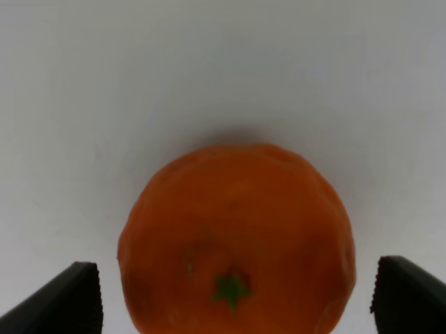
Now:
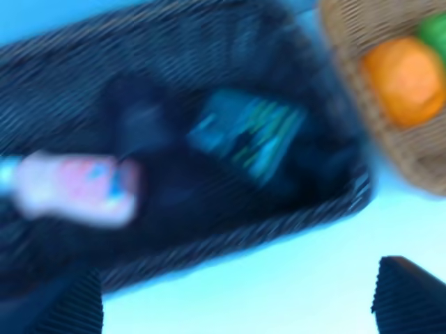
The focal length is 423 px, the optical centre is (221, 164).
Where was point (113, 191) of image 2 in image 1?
out of view
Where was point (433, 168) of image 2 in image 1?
out of view
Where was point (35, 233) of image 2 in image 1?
out of view
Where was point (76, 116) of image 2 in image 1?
out of view
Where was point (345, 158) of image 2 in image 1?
out of view
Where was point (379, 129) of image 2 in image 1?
out of view
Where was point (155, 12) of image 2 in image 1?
out of view
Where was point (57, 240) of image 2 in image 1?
out of view
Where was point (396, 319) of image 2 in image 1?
on the gripper
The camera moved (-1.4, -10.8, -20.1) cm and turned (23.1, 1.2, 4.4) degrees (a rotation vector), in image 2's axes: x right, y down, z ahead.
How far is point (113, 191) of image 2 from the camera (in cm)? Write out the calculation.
Same point in image 1: out of view, so can't triangulate
Depth ≈ 34.2 cm
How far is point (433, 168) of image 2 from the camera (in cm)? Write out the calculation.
Same point in image 1: out of view, so can't triangulate
Depth ≈ 39.1 cm
